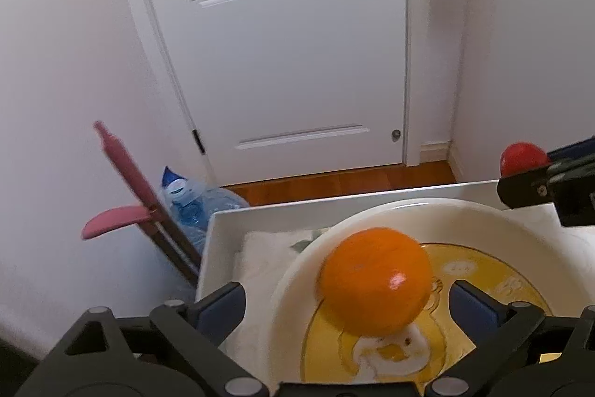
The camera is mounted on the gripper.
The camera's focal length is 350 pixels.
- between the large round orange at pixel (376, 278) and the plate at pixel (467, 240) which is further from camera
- the plate
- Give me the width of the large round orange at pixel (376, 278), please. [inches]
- It measures about 2.3 in.
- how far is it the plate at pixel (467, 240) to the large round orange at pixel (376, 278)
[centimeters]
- ~9.0 cm
